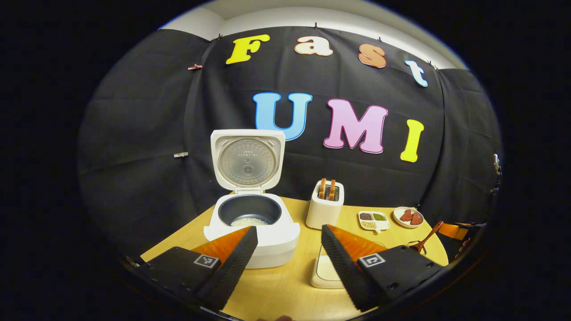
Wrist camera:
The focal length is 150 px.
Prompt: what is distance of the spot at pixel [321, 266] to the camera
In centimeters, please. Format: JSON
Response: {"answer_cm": 30}

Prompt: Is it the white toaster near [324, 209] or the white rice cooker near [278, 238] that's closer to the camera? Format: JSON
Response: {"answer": "white rice cooker"}

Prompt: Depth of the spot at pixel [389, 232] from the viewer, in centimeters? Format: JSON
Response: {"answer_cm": 44}

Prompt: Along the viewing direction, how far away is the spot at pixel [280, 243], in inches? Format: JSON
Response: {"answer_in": 10}

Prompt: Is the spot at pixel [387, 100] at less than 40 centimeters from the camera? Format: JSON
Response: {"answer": false}

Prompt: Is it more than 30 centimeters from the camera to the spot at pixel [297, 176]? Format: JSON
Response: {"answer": true}

